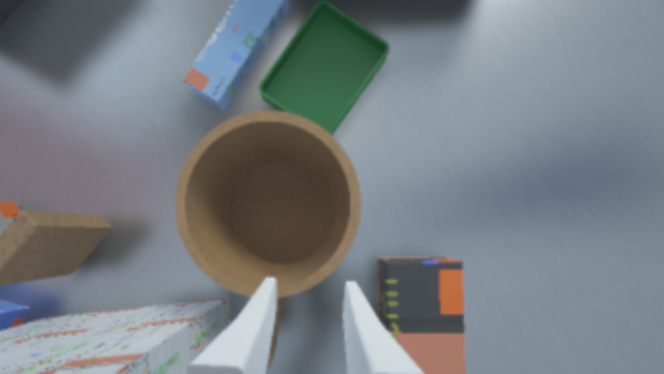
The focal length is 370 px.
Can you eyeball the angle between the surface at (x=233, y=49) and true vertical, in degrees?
90 degrees
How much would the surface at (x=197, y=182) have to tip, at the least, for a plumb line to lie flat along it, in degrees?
5 degrees
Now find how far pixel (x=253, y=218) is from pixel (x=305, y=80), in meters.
0.087 meters
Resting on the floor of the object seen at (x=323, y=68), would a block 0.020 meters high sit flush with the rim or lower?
nope
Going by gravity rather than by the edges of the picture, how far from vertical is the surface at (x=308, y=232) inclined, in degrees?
90 degrees
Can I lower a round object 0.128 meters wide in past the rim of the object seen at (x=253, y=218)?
nope
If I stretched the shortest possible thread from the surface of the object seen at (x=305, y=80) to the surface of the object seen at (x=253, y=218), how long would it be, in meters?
0.013 meters
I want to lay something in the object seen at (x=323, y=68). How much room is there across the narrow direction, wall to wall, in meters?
0.046 meters
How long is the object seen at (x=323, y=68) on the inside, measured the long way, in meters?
0.060 meters
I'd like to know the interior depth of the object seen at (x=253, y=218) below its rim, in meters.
0.058 meters
